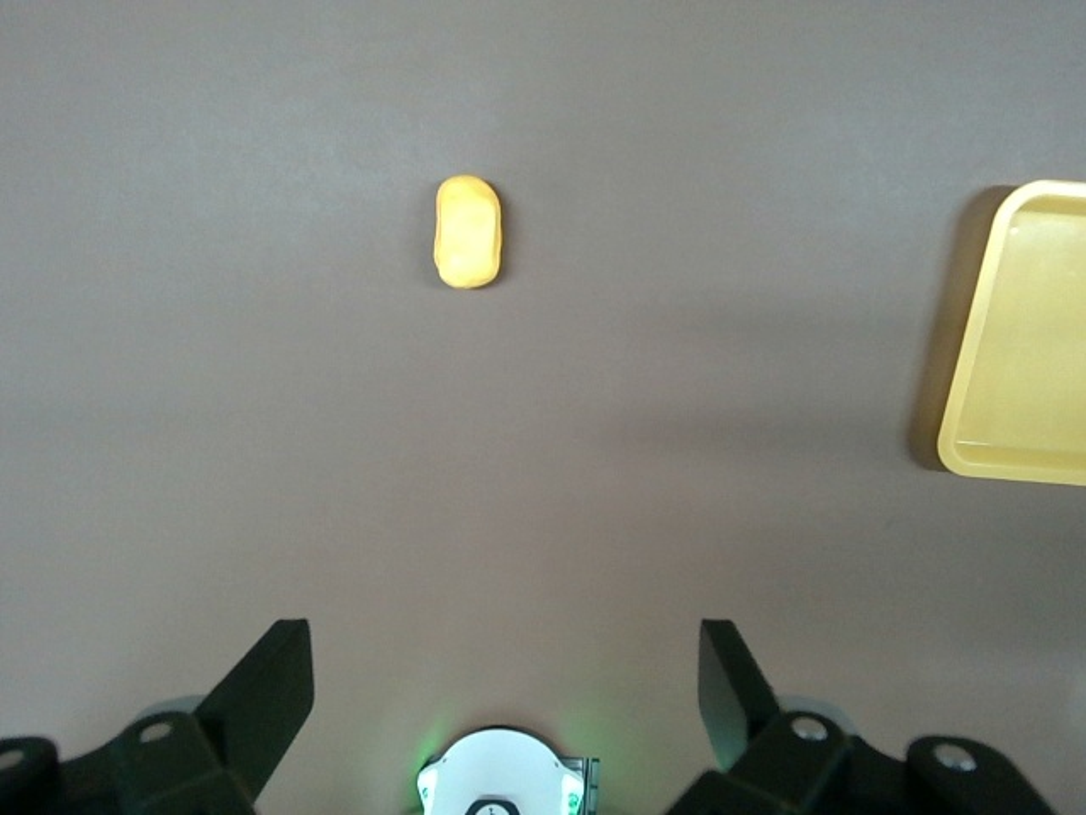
Tell me the width of the potato at column 469, row 231 in the real world. (in inches) Roughly is fine. -> 2 in
How long does the potato at column 469, row 231 measure from end to end (inches)? Roughly is fine. -> 4 in
